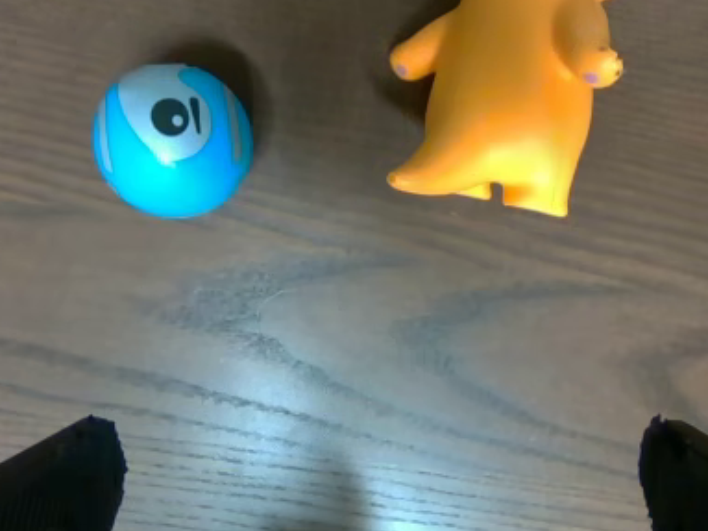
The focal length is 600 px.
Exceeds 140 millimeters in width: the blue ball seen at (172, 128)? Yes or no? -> No
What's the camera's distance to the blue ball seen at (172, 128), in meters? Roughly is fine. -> About 0.21 meters from the camera.
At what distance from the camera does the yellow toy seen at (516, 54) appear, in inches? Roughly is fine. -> Depth: 8 inches.
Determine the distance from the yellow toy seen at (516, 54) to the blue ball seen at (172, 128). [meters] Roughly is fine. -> They're about 0.12 meters apart.
